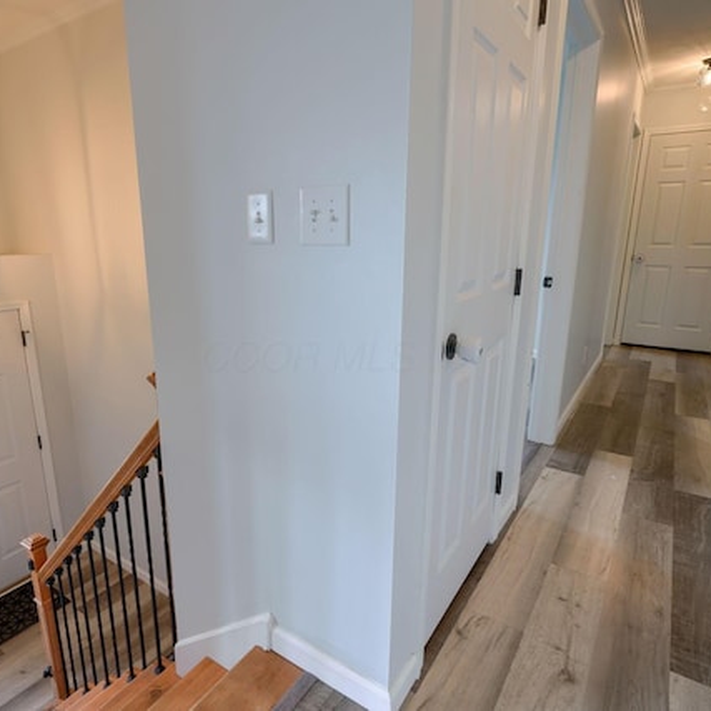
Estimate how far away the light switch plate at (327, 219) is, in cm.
101.4
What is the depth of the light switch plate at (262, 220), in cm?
110.9
